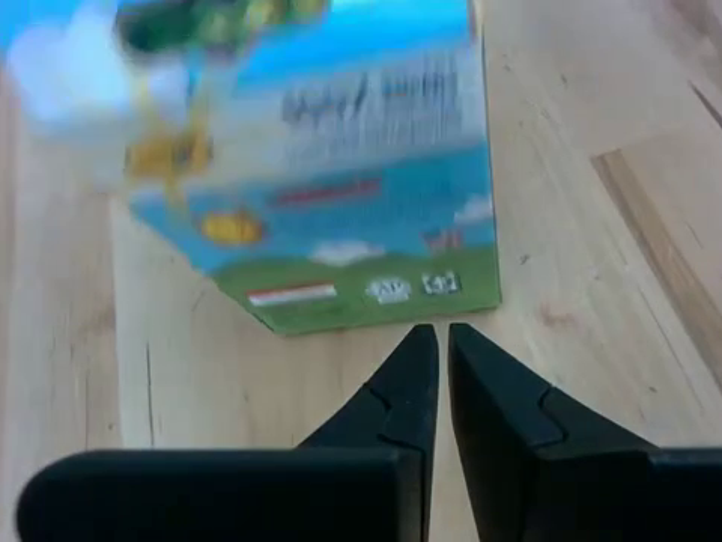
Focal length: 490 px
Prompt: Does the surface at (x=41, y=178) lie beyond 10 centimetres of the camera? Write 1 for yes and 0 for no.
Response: 1

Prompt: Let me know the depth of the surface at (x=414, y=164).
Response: 9.3 centimetres.

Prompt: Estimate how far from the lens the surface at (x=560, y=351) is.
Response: 13.9 centimetres.

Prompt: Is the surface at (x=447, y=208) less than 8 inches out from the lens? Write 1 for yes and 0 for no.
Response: 1

